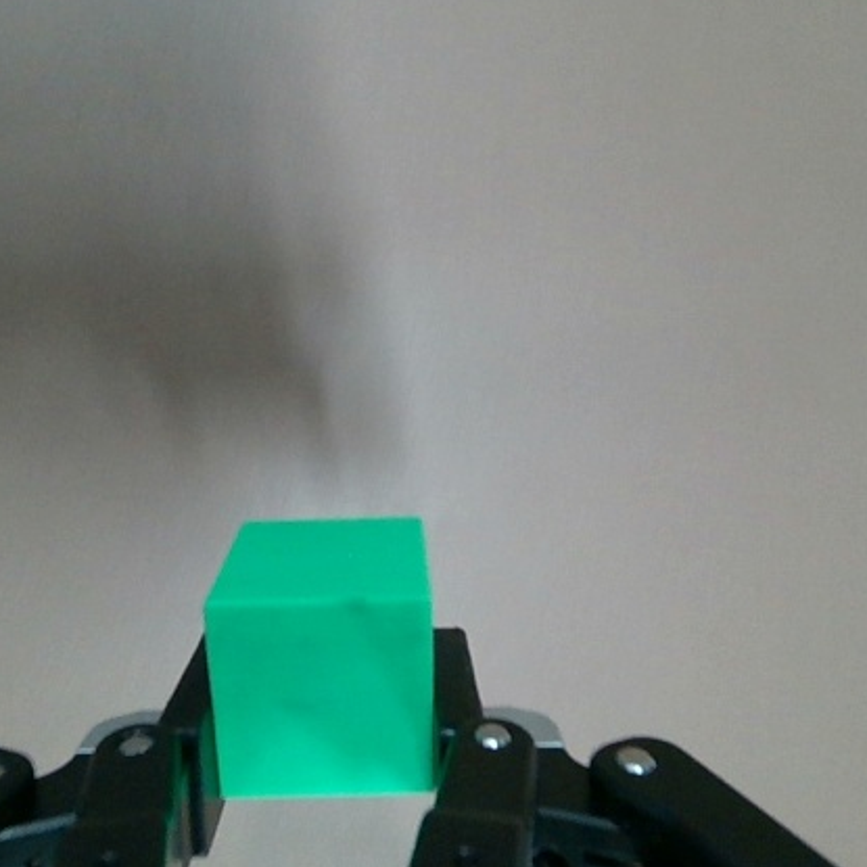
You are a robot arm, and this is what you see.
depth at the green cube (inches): 5
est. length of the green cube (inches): 2
